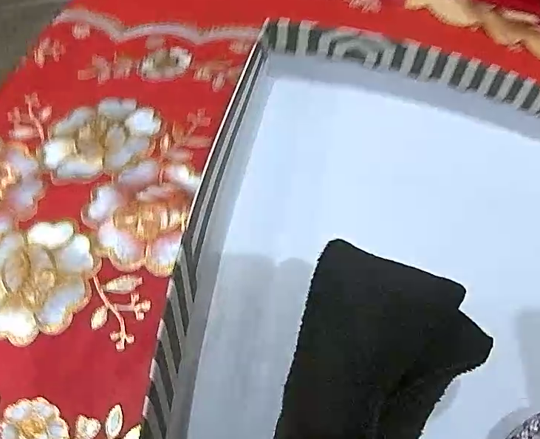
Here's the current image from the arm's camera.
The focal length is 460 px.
Between the spot at pixel <117, 356> and the spot at pixel <302, 196>, the one more in the foreground is the spot at pixel <117, 356>.
Between the spot at pixel <195, 211> and the spot at pixel <374, 319>, the one more in the foreground is the spot at pixel <374, 319>.
Between the spot at pixel <213, 377> and the spot at pixel <500, 80>, the one more in the foreground is the spot at pixel <213, 377>.
The distance between the lens and the spot at pixel <18, 403> is 14.7 centimetres.
Taking depth into account, the spot at pixel <195, 211> and the spot at pixel <18, 403> are 10.2 centimetres apart.
